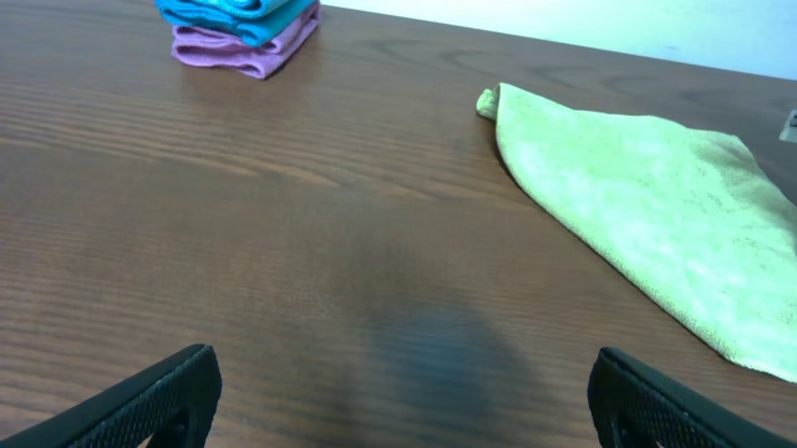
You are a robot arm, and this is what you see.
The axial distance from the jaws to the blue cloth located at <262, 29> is 35 cm.
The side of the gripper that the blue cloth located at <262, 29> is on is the left.
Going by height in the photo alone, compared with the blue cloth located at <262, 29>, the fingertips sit lower.
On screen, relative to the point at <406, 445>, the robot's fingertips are higher.
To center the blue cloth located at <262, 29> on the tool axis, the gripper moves 13 cm left and 7 cm up.
